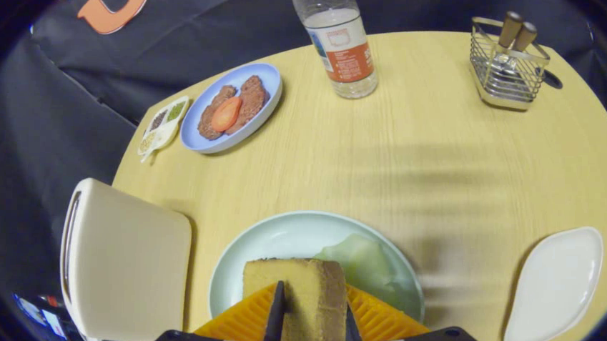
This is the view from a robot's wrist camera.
Pick the nearer of the point at (215, 109) and the point at (466, 190).
Answer:
the point at (466, 190)
What's the range from the camera to the pale green plate located at (247, 246) in cm?
Answer:
approximately 21.6 cm
Which is nearest the camera out of the point at (369, 201) and the point at (289, 31)?
Answer:
the point at (369, 201)
How far does the camera sit from the point at (309, 147) in cm?
Answer:
approximately 28.0 cm
From where this photo was taken, how far away is the point at (376, 43) in cm?
Answer:
approximately 36.6 cm
Estimate the camera's range to the point at (210, 167). Use cm.
Answer:
approximately 32.9 cm
